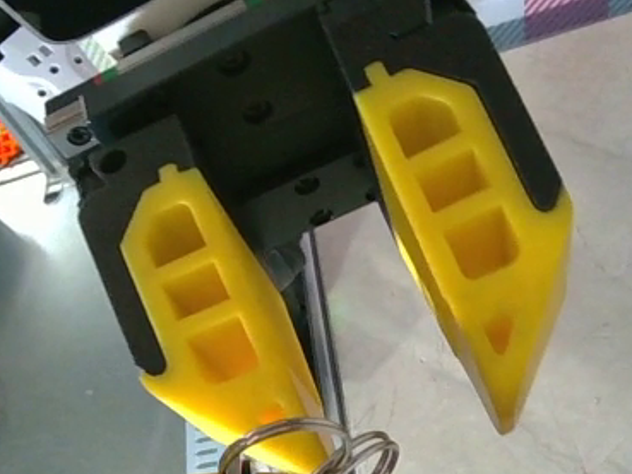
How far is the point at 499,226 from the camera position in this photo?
0.122 metres

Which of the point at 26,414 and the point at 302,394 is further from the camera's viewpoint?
the point at 26,414

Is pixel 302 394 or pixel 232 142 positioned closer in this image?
pixel 302 394

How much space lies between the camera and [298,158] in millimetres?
166

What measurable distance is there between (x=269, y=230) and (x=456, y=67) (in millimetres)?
69

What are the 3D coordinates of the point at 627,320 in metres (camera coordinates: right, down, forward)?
(0.228, 0.062, 0.524)

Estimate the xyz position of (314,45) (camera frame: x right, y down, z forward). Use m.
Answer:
(-0.001, -0.040, 0.143)

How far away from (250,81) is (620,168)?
1.752 ft

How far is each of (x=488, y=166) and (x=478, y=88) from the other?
1.5 cm

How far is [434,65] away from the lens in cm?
12.7

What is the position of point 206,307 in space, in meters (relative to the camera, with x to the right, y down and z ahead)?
(-0.021, 0.013, 0.126)

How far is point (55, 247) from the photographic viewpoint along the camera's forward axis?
72.1cm

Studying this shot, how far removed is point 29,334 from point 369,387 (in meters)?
0.352

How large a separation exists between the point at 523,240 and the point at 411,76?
36 millimetres

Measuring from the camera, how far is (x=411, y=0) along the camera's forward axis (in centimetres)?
13.2

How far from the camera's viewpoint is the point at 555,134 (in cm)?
64.4

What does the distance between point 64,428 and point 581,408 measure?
42.4 centimetres

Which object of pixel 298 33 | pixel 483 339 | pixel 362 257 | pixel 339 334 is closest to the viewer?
pixel 483 339

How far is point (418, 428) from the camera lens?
51.0cm

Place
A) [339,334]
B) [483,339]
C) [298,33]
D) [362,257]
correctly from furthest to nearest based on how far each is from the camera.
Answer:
[362,257] > [339,334] > [298,33] > [483,339]

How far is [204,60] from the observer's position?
0.449ft

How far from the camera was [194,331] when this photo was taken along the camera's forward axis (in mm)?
119

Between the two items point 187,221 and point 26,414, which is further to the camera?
point 26,414
